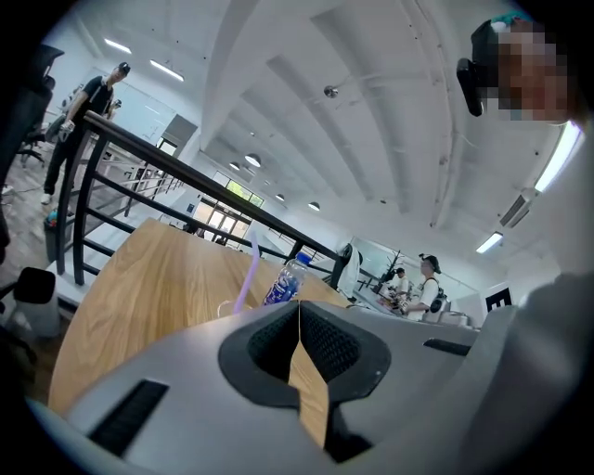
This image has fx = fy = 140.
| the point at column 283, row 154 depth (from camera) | 16.4ft |
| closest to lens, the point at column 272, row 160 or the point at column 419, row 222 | the point at column 419, row 222 |
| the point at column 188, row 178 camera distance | 1.8ft |
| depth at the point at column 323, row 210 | 21.8ft |
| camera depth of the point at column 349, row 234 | 18.4ft |
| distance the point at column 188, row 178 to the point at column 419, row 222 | 20.1ft |
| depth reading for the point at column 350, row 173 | 14.3ft |
